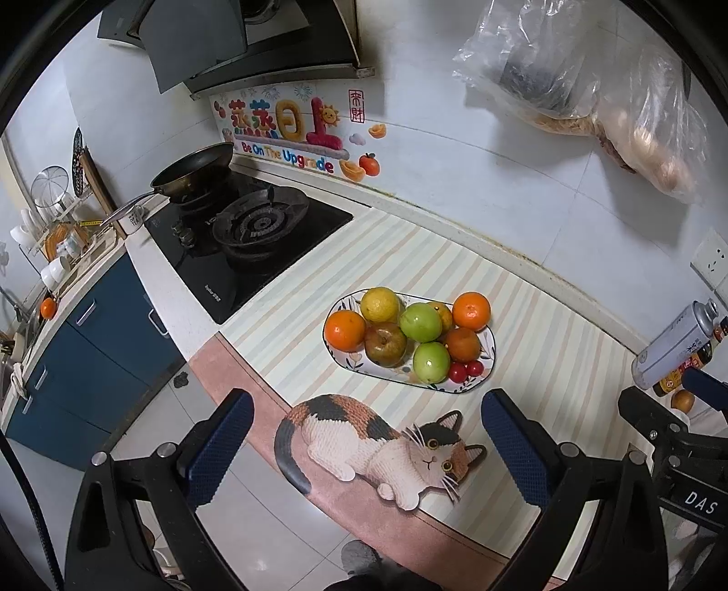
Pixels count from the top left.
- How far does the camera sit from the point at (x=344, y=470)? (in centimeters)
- Around 34.1 centimeters.
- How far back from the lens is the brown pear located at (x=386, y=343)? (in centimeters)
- Around 38.7 centimeters.
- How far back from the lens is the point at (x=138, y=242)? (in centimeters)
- Around 70.3 centimeters.
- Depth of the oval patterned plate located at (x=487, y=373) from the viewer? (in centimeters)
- Around 38.8 centimeters.
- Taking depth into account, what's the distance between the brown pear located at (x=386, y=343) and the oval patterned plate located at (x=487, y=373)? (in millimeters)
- Around 163 millimeters.
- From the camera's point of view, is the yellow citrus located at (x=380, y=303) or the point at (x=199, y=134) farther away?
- The point at (x=199, y=134).
